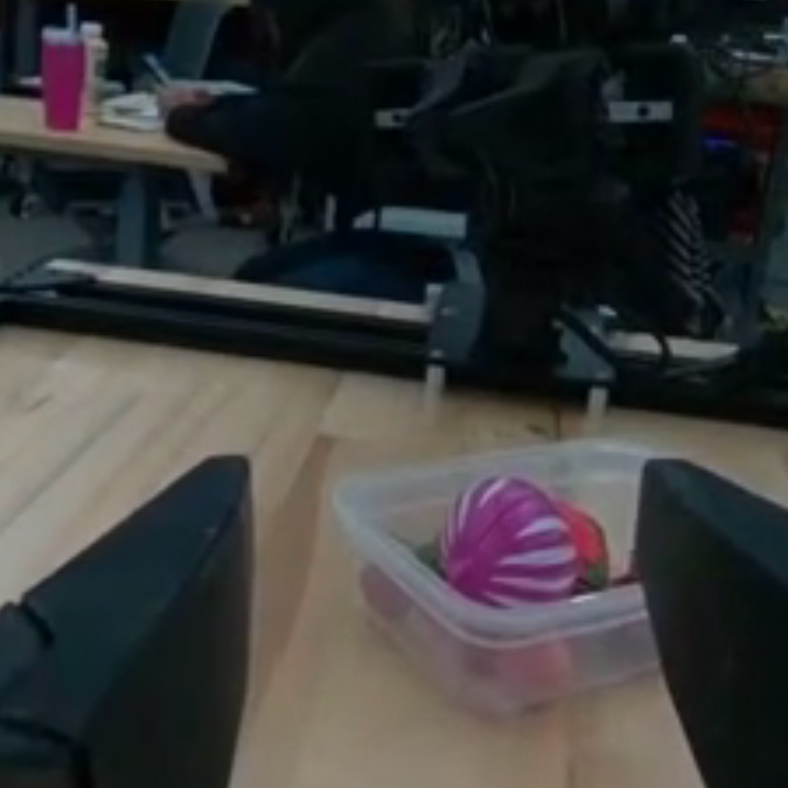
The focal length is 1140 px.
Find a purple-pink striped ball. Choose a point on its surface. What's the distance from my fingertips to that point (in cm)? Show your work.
Where the fingertips would meet: at (449, 520), depth ~ 11.0 cm
Purple-pink striped ball: at (513, 562), depth ~ 40.4 cm
Forward = object depth - fingertip depth = 40.4 - 11.0 = 29.4 cm
Right of the fingertips ~ 5.0 cm
Down from the fingertips ~ 6.6 cm
Distance = sqrt(forward**2 + right**2 + down**2) = sqrt(29.4**2 + 5.0**2 + 6.6**2) = 30.5 cm
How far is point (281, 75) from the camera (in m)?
2.07
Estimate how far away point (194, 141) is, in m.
2.14
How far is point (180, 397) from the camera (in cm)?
70.7
